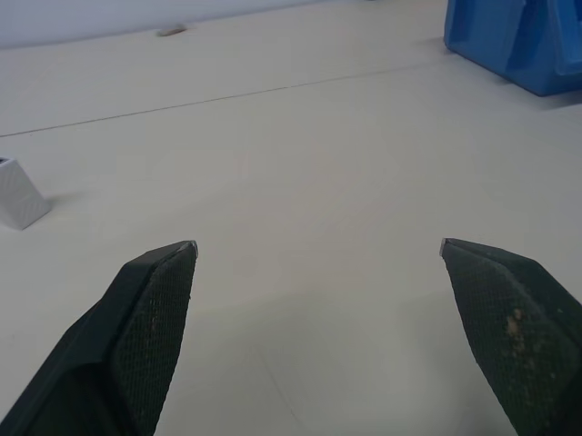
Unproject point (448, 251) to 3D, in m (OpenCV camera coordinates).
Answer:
(0.043, 0.009, 0.098)

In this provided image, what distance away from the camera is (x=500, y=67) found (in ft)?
0.933

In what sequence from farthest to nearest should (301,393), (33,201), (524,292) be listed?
(33,201) → (301,393) → (524,292)

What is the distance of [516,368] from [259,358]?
0.253 feet

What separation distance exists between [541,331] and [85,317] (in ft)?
0.262

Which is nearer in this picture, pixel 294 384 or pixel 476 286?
pixel 476 286

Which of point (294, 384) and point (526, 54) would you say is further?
point (526, 54)

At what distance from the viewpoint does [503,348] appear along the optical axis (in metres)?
0.072

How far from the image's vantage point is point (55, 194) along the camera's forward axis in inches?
8.95

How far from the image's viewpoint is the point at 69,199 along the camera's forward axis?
222 mm

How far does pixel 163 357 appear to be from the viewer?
7.5 cm

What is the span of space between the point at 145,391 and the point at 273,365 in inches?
2.36

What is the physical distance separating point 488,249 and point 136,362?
0.079 metres

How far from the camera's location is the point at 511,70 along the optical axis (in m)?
0.277

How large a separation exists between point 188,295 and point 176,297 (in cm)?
1.1

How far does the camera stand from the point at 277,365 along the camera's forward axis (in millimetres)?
120

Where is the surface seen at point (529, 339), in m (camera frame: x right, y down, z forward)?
(0.043, 0.022, 0.064)

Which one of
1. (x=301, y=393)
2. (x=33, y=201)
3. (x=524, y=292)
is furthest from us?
(x=33, y=201)

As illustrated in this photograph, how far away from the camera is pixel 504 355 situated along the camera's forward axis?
7.2cm

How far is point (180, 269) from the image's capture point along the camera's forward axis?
8.8cm

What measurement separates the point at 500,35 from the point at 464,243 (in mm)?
261

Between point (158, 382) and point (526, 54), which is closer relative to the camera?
point (158, 382)

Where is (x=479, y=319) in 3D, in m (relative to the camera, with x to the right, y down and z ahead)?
(0.043, 0.023, 0.082)
